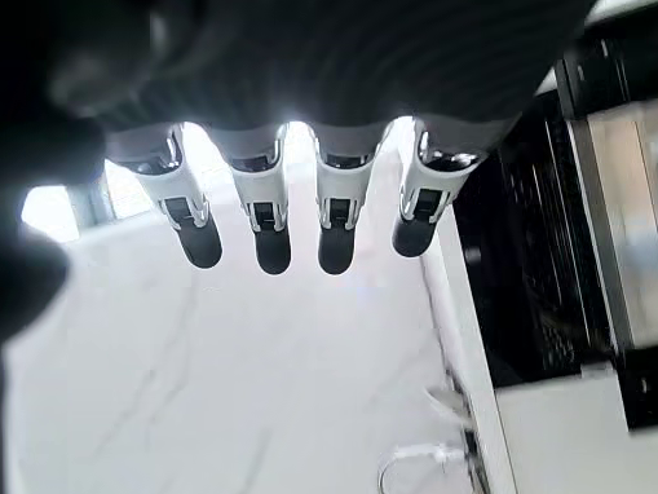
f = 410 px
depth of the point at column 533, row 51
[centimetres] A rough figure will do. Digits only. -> 7
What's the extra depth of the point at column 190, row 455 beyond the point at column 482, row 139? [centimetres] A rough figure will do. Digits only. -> 59
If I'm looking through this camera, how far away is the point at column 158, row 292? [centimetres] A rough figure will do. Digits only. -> 69
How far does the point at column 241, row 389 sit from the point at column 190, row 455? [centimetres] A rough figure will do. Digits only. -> 16
